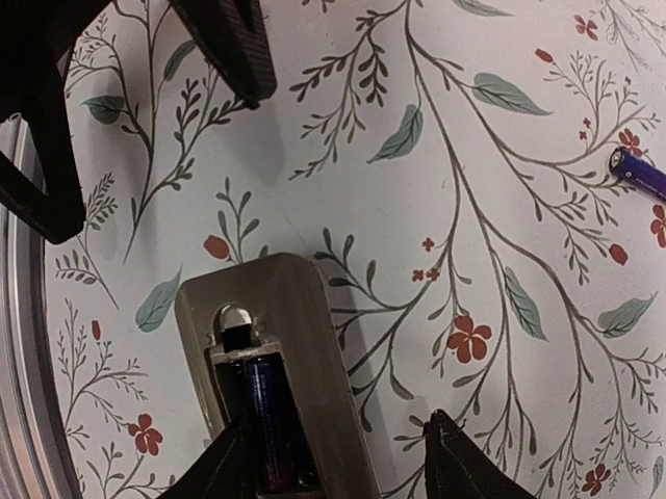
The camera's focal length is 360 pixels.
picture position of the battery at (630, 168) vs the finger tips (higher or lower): higher
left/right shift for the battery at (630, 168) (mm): 106 right
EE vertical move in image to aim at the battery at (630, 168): up
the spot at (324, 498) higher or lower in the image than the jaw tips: lower
